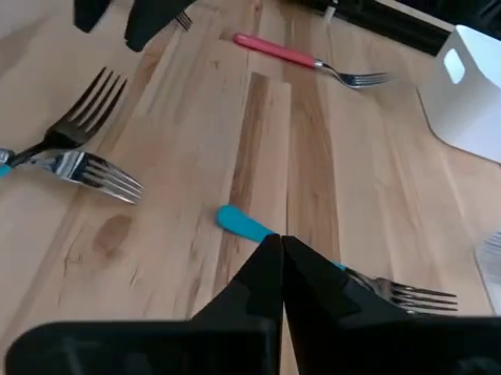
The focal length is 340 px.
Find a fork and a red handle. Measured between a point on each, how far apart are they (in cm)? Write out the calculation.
Fork: pixel (357, 82), depth ~ 41.1 cm
Red handle: pixel (244, 40), depth ~ 38.0 cm
Gap across the image ~ 14.0 cm
Depth gap = 41.1 - 38.0 = 3.1 cm
Straight-line distance = sqrt(gap across the image**2 + depth gap**2) = sqrt(14.0**2 + 3.1**2) = 14.3 cm
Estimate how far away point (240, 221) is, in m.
0.237
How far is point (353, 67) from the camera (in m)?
0.436
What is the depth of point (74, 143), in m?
0.231
